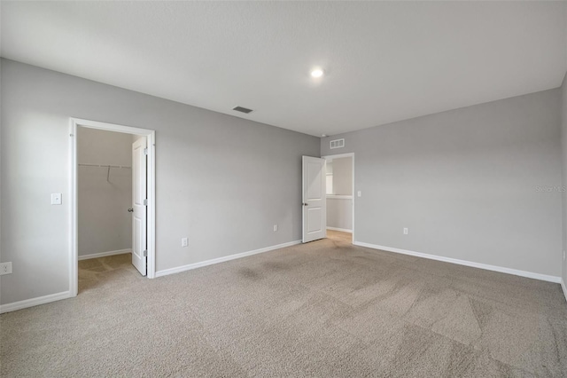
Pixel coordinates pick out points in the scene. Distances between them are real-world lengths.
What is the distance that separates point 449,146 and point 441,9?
283 centimetres

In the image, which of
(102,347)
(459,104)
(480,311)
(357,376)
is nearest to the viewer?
(357,376)

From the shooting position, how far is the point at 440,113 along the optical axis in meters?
4.04

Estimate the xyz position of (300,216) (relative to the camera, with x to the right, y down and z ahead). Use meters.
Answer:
(0.40, 0.63, 5.44)

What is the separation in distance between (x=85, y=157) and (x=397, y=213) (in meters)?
5.96

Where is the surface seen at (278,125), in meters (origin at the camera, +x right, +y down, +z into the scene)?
(-0.10, -1.31, 4.86)

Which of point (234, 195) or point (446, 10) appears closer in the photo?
point (446, 10)

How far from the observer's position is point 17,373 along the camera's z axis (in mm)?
1597

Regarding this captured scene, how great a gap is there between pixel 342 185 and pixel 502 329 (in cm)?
524

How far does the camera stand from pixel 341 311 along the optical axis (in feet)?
7.79

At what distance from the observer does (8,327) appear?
211 cm

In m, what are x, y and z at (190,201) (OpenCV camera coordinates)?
(-1.46, 0.20, 3.68)

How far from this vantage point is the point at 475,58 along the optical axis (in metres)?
2.35

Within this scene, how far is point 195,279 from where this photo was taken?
128 inches

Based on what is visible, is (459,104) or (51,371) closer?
(51,371)

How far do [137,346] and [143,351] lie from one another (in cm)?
10

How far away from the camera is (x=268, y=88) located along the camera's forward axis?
3064 millimetres

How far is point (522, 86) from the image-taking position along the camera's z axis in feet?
9.91

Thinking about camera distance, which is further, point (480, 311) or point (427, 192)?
point (427, 192)

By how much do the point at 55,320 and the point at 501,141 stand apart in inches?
231

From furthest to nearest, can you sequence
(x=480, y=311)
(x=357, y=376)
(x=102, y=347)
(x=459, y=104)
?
(x=459, y=104)
(x=480, y=311)
(x=102, y=347)
(x=357, y=376)

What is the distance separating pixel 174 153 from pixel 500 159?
4.85m

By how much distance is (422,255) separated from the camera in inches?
167
